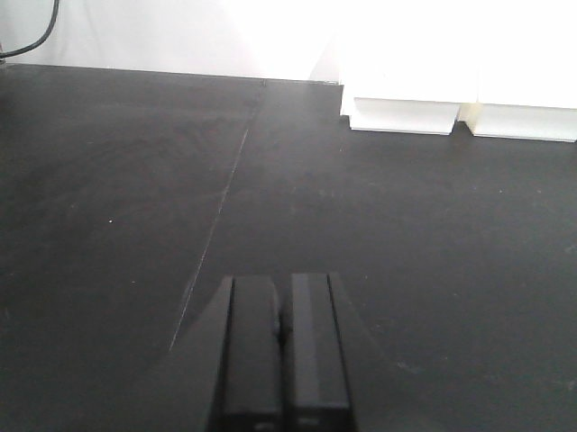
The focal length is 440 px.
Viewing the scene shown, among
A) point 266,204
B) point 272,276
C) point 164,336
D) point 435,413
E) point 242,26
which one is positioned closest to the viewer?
point 435,413

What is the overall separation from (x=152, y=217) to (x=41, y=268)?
0.099m

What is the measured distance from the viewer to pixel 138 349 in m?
0.288

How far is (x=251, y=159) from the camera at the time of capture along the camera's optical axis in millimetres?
511

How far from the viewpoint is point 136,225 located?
1.304ft

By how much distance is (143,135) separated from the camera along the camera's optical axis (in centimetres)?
55.5

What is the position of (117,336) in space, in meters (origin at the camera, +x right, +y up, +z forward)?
(-0.107, -0.093, 0.296)

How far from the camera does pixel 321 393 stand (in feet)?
0.238

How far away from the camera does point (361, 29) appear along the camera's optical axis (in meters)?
0.586

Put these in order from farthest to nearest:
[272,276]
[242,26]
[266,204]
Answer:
[242,26]
[266,204]
[272,276]

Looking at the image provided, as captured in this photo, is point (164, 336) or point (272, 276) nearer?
point (164, 336)

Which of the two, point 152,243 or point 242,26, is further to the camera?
point 242,26

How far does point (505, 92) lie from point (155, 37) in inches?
21.61

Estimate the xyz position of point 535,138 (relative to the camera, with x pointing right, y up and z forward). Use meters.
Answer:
(0.329, 0.074, 0.580)

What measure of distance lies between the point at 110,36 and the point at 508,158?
64.4 centimetres

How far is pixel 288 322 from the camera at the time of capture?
9.3cm

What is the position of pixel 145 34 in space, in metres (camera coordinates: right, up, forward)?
(-0.227, 0.273, 0.759)

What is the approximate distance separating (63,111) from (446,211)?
0.507 m

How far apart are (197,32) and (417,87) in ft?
1.296

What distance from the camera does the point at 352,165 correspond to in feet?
1.659

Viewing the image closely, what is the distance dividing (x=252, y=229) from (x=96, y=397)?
0.184 metres

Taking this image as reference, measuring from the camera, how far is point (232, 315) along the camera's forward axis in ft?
0.309

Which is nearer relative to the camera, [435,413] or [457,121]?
[435,413]
